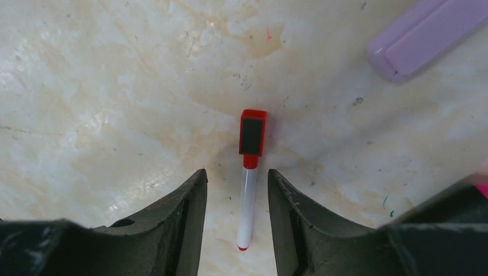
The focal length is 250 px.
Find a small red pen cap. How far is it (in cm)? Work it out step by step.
Location: (253, 117)
Edges: (240, 138), (263, 140)
Size in the image = sqrt((263 - 240)**2 + (140 - 138)**2) = 23 px
Actual size ~ 1.3 cm
Depth = focal length * actual size / size in the image = 250 * 1.3 / 23 = 14.1 cm
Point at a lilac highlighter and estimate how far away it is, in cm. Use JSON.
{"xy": [439, 21], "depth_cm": 9.5}
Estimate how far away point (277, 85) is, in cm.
13.2
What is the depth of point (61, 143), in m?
0.173
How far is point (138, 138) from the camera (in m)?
0.161
